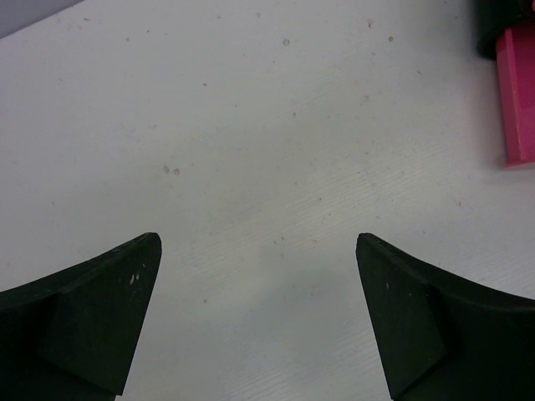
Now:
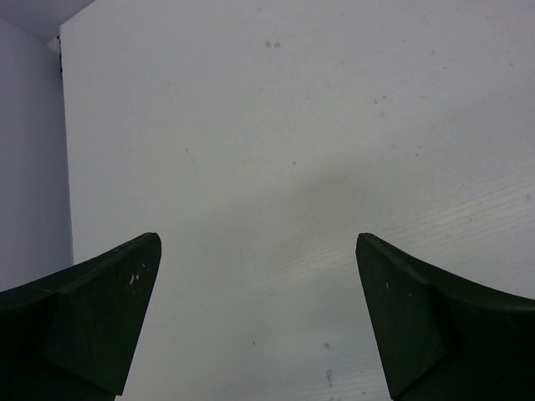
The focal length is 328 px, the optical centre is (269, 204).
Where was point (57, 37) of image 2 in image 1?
out of view
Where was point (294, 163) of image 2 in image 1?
[206, 301]
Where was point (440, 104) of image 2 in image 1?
[328, 249]
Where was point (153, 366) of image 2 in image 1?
out of view
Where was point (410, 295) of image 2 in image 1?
on the gripper
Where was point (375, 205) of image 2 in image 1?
[282, 341]
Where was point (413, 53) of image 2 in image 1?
[304, 199]
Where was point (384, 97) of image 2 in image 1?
[283, 239]
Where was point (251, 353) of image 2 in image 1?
out of view
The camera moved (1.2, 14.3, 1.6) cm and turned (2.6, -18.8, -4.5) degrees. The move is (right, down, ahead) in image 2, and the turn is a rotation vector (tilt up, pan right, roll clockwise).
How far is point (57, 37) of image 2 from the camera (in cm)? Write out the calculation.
In image 1: out of view, so can't triangulate
Estimated depth ≈ 51.4 cm
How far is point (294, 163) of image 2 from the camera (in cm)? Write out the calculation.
In image 1: (206, 301)
Lens distortion: small
Corrected for the turn = (206, 301) rotated by (-2.6, 18.8, 4.5) degrees = (306, 315)
Shift in y = 315 − 163 = 152 px
Pixels from centre = 315 − 204 = 111 px
Depth = (focal length × move down − pixels from centre × move ahead) ÷ shift = (328 × 14.3 − 111 × 1.6) ÷ 152 = (4690.4 − 177.6) ÷ 152 = 4512.8 ÷ 152 = 29.7 cm
